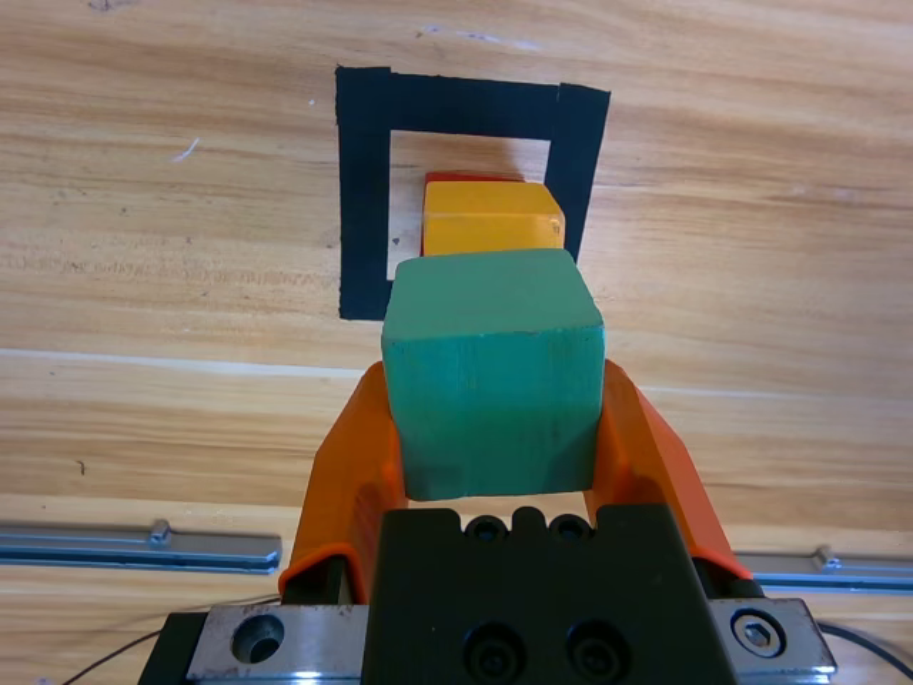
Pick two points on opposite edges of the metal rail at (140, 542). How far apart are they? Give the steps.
True span ≈ 2.1 cm
Opposite edges: (140, 568), (141, 528)
Span in pixels = √((141 − 140)² + (568 − 528)²) = 40 px
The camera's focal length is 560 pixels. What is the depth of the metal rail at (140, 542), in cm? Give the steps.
Depth = focal length × true span ÷ span in pixels = 560 × 2.1 ÷ 40 = 29.4 cm
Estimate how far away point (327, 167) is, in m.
0.222
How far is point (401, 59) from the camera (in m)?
0.204
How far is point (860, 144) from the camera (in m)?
0.222
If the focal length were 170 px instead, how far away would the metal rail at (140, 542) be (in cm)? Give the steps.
Depth = focal length × true span ÷ span in pixels = 170 × 2.1 ÷ 40 = 8.9 cm
